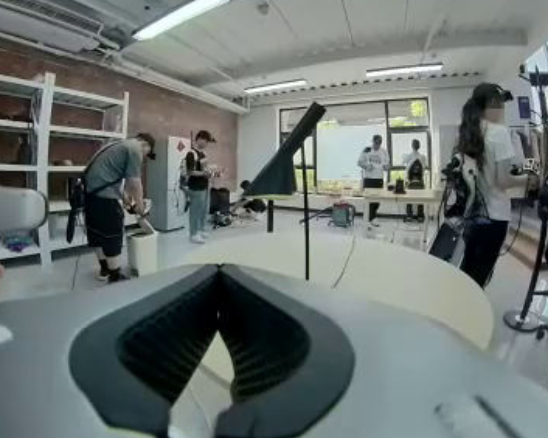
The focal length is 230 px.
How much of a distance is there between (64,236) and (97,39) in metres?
2.156

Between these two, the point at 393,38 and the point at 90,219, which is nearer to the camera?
the point at 90,219

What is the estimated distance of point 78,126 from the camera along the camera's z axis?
1992 millimetres

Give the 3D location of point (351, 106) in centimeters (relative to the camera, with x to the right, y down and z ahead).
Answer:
(159.9, -209.8, 424.6)

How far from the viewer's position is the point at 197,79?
11.186 ft

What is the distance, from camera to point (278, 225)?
3824 mm

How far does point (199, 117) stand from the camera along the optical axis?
3.864 meters

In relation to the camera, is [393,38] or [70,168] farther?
[393,38]

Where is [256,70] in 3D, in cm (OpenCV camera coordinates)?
(-18.4, -220.6, 306.8)

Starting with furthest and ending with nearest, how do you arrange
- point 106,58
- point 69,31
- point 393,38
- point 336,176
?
point 336,176 > point 393,38 > point 106,58 > point 69,31

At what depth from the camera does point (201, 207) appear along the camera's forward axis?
2.669 metres

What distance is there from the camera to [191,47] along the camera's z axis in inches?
92.43

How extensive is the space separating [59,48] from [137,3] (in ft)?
3.761

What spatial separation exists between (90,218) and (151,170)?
66.73 inches

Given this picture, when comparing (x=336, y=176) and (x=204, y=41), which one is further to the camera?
(x=336, y=176)

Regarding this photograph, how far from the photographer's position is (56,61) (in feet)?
4.943

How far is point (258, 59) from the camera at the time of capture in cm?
289.9

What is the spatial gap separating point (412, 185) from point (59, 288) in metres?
4.465

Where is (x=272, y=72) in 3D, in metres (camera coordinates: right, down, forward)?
(0.053, -2.114, 3.009)

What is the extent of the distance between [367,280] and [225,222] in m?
3.050

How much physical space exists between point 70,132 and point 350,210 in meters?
3.867

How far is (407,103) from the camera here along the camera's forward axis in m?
3.893

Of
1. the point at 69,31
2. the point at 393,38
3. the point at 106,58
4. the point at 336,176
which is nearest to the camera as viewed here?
the point at 69,31
